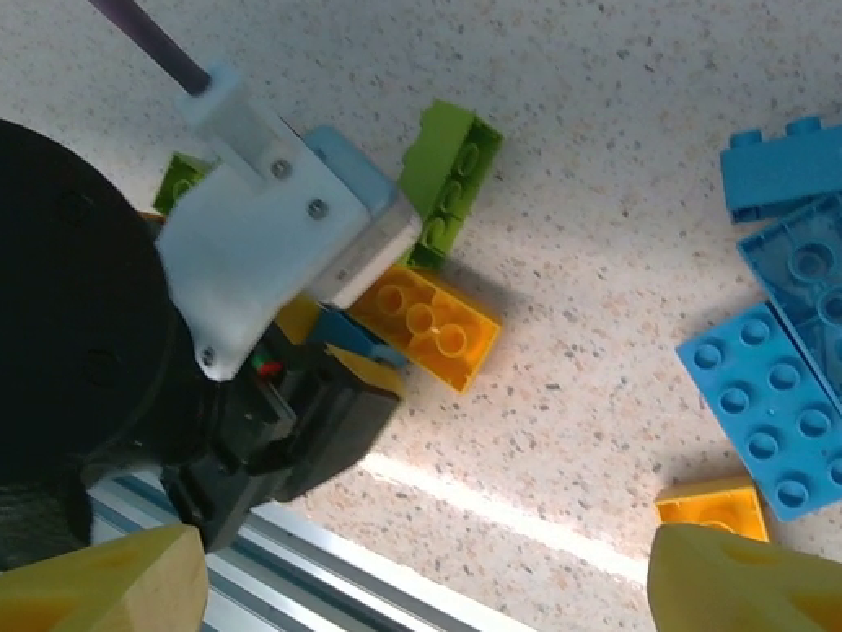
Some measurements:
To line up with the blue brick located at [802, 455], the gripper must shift right.
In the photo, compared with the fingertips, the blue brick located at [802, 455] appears higher.
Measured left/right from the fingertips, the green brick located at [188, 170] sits 11.9 cm to the left.
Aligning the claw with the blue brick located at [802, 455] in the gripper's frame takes 11.8 cm to the right and 5.2 cm down.
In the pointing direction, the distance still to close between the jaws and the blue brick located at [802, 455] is 8.9 cm.
